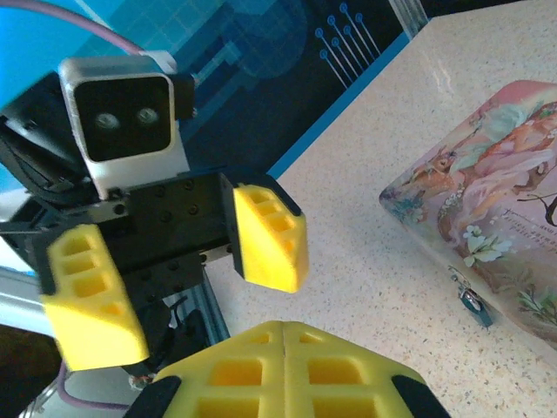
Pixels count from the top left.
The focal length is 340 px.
[request] What's the camera depth reading for the pink illustrated tin at <492, 192>?
[a] 26.9 cm
[b] 84.3 cm
[c] 15.2 cm
[d] 47.6 cm
[reply] a
[request] What's the camera depth reading for the spot at pixel <458, 40>?
[a] 95.5 cm
[b] 151.9 cm
[c] 60.0 cm
[reply] c
[request] What's the camera depth reading for the spot at pixel <385, 66>?
[a] 73.0 cm
[b] 38.4 cm
[reply] a
[request] What's the camera depth reading for the spot at pixel <241, 77>?
[a] 69.9 cm
[b] 41.5 cm
[reply] a
[request] What's the camera depth reading for the spot at pixel <506, 163>?
[a] 82.6 cm
[b] 16.0 cm
[c] 47.8 cm
[d] 27.7 cm
[reply] d
